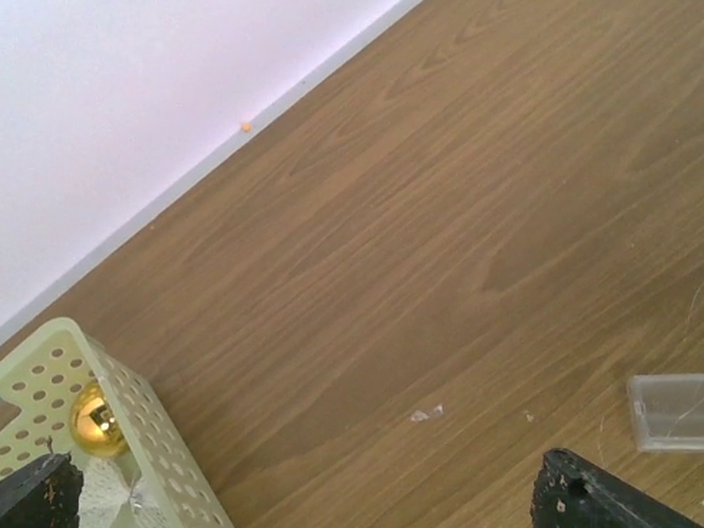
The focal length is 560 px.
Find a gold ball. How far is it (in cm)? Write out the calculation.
Pixel: (96, 431)
Edges: (79, 397), (109, 457)
Apparent span = √((109 − 79)² + (457 − 397)²) = 67 px
Actual span ≈ 4.0 cm
Distance = focal length × actual span / apparent span = 560 × 4.0 / 67 = 33.4 cm
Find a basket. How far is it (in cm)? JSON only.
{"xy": [42, 374], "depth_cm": 32.8}
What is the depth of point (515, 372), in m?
0.296
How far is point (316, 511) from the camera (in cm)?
30.1
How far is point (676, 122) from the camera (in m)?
0.327
